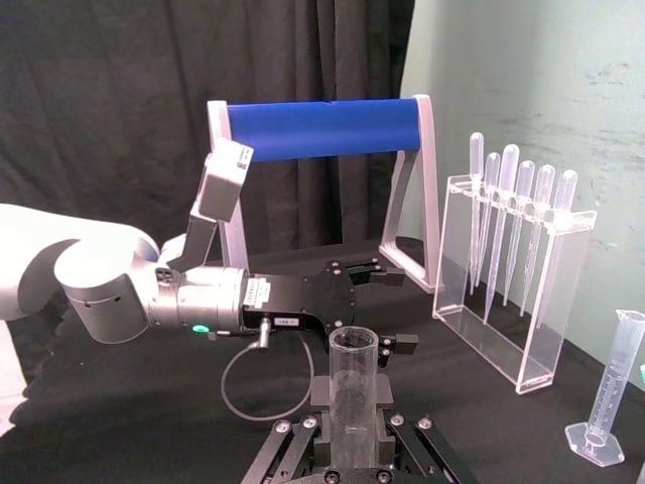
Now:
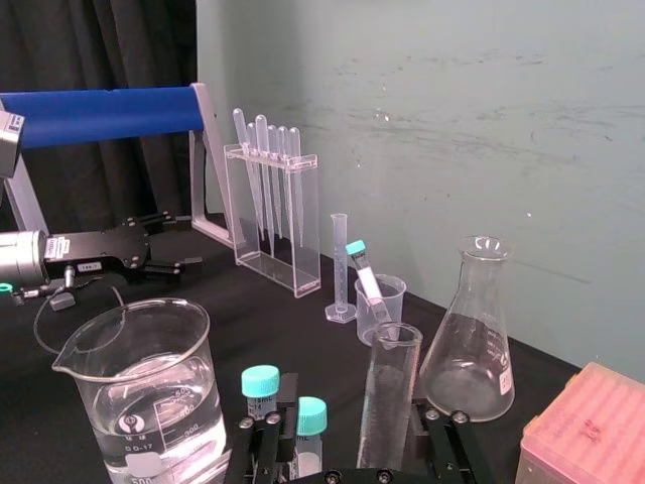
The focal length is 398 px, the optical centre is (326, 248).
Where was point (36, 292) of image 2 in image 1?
[228, 333]
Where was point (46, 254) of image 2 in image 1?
[246, 299]
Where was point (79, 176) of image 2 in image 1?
[274, 177]
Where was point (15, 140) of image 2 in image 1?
[241, 182]
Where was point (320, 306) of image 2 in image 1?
[558, 421]
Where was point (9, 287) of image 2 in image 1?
[206, 330]
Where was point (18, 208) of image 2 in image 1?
[224, 225]
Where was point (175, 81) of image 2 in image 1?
[385, 87]
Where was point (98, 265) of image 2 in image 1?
[295, 321]
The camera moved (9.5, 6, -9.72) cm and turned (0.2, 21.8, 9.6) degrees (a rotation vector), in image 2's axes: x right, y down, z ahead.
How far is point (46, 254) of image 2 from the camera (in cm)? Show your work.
In image 1: (246, 299)
Lens distortion: small
Without the rotation = (246, 299) rotated by (-0.2, -21.8, -9.6) degrees = (79, 338)
Disparity in y = 338 − 254 = 84 px
Pixels from centre = 338 − 248 = 90 px
Depth = (focal length × move down − pixels from centre × move ahead) / disparity = (398 × 6 − 90 × (-9.72)) / 84 = (2388 − (-874.8)) / 84 = 3262.8 / 84 = 38.8 cm
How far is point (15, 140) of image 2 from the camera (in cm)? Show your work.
In image 1: (241, 182)
Lens distortion: small
Without the rotation = (241, 182) rotated by (-0.2, -21.8, -9.6) degrees = (47, 204)
Disparity in y = 204 − 140 = 64 px
Pixels from centre = 204 − 248 = -44 px
Depth = (focal length × move down − pixels from centre × move ahead) / disparity = (398 × 6 − (-44) × (-9.72)) / 64 = (2388 − 427.68) / 64 = 1960.32 / 64 = 30.6 cm
